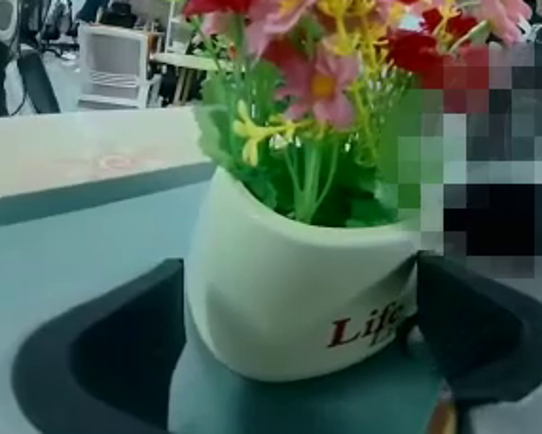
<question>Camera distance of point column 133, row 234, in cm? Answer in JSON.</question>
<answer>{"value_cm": 19.1}</answer>
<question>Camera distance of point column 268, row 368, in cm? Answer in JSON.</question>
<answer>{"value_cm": 12.1}</answer>
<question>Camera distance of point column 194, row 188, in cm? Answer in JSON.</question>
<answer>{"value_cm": 25.8}</answer>
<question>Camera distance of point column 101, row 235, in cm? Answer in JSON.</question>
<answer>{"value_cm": 18.1}</answer>
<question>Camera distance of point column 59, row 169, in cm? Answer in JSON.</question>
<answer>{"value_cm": 23.3}</answer>
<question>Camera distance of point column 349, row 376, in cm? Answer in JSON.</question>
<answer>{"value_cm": 13.3}</answer>
